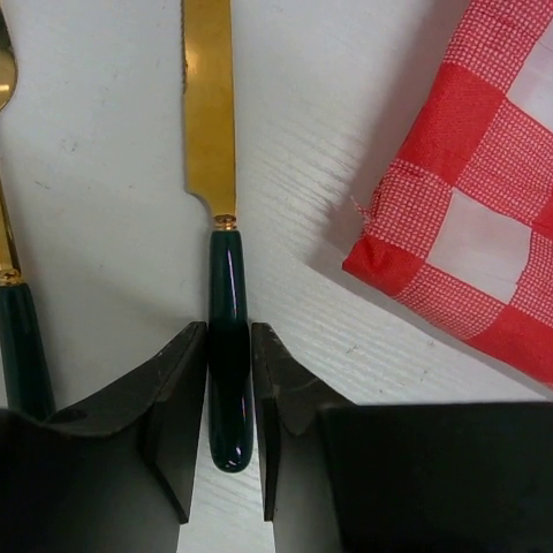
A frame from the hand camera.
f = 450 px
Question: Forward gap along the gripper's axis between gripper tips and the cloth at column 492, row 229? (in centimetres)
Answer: Ignoring sideways offset, the cloth at column 492, row 229 is ahead of the fingertips along the gripper's axis by 1.6 cm.

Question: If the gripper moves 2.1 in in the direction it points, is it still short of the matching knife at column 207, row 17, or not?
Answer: Yep

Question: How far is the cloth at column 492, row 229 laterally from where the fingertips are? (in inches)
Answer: The left-right offset of the cloth at column 492, row 229 with respect to the end effector is 3.1 in to the right.

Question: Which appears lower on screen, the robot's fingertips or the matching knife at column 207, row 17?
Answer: The robot's fingertips are lower in the picture.

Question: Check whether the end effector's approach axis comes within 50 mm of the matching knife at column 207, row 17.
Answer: Nope

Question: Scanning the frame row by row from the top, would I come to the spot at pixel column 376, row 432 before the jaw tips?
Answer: Nope.

